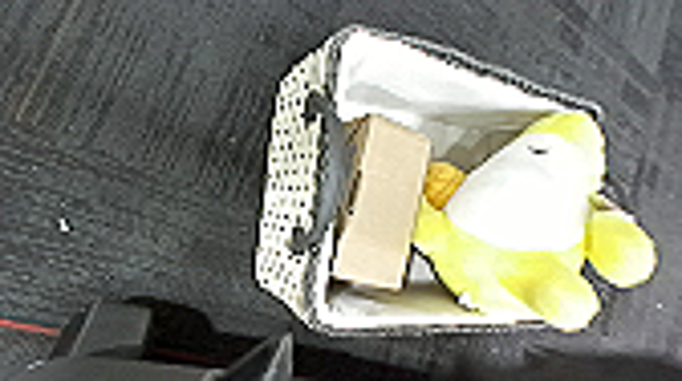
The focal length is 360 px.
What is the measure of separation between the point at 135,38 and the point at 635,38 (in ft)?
3.29

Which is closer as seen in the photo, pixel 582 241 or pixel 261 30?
pixel 582 241

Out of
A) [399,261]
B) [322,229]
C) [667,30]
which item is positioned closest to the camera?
[322,229]

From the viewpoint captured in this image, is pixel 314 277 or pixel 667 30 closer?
pixel 314 277

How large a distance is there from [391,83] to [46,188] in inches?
15.07

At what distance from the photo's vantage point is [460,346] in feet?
2.02

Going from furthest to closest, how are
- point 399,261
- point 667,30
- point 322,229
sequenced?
1. point 667,30
2. point 399,261
3. point 322,229

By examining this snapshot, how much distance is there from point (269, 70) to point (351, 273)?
28.3 cm

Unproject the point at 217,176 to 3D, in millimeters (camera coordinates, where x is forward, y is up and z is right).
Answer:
(438, 29, -143)

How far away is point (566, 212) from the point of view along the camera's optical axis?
357 millimetres

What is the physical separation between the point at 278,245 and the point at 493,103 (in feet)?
1.02

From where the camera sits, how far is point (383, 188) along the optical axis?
0.36 meters

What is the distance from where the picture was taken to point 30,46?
36.0 cm

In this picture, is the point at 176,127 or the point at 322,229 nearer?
the point at 322,229

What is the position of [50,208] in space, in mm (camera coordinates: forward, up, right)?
(367, -8, -289)

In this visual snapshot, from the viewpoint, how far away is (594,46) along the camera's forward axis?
29.60 inches

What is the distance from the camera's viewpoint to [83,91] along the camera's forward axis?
1.245ft

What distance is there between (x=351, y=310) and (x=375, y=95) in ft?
0.88

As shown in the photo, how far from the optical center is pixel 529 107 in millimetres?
443

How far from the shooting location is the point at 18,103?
356mm

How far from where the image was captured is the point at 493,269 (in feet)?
1.15

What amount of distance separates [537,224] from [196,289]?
1.237ft

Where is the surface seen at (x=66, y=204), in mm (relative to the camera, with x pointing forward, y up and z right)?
(373, -4, -277)
